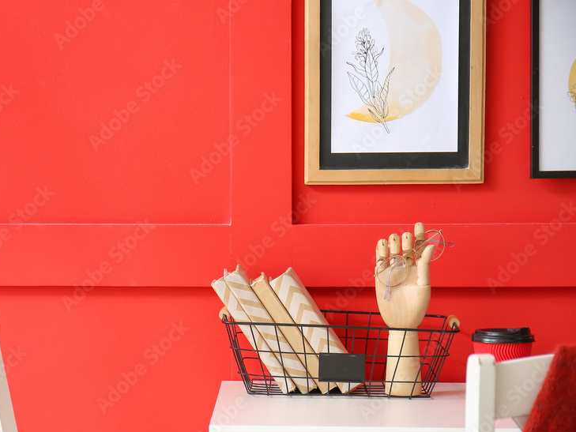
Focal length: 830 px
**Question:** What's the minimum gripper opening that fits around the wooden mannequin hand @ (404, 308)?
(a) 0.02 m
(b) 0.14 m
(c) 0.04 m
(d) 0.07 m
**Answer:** d

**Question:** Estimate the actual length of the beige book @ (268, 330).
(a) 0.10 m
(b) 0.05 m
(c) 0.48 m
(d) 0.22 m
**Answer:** d

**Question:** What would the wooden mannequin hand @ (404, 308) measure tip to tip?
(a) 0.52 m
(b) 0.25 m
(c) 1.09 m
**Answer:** b

